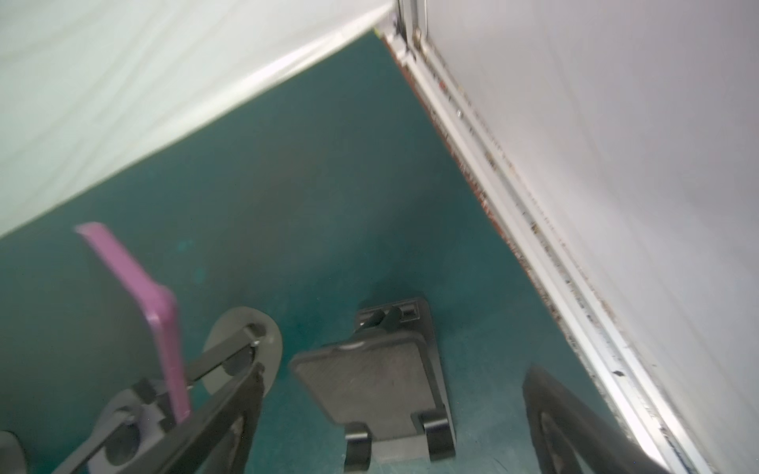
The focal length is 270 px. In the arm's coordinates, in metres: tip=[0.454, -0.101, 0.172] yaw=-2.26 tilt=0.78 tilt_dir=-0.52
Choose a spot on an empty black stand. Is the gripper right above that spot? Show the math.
Empty black stand: at (370, 378)
Where the gripper would land: (401, 363)
Error right in the picture ≈ -0.018 m
Error up in the picture ≈ -0.008 m
Picture right, in the arm's axes = (cos(yaw), sin(yaw)) = (cos(-2.26), sin(-2.26)) = (-0.636, -0.772)
Picture up, in the arm's axes = (-sin(yaw), cos(yaw)) = (0.772, -0.636)
Move = error right * picture right + error up * picture up = -0.018 * (-0.636, -0.772) + (-0.008) * (0.772, -0.636) = (0.005, 0.019) m
Target = tip + move = (0.454, -0.101) + (0.005, 0.019) = (0.459, -0.082) m
Length of the move = sqrt(0.005^2 + 0.019^2) = 0.01965 m
Lined up (within 0.02 m)? 0.01965 < 0.02, so yes
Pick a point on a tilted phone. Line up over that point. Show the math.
Tilted phone: at (143, 294)
Where the gripper would land: (401, 363)
Error right in the picture ≈ -0.108 m
Error up in the picture ≈ 0.029 m
Picture right, in the arm's axes = (cos(yaw), sin(yaw)) = (cos(-2.26), sin(-2.26)) = (-0.636, -0.772)
Picture up, in the arm's axes = (-sin(yaw), cos(yaw)) = (0.772, -0.636)
Move = error right * picture right + error up * picture up = -0.108 * (-0.636, -0.772) + 0.029 * (0.772, -0.636) = (0.091, 0.065) m
Target = tip + move = (0.454, -0.101) + (0.091, 0.065) = (0.545, -0.036) m
Length of the move = sqrt(0.091^2 + 0.065^2) = 0.112 m
Lined up already (within 0.02 m)? 0.112 >= 0.02, so no
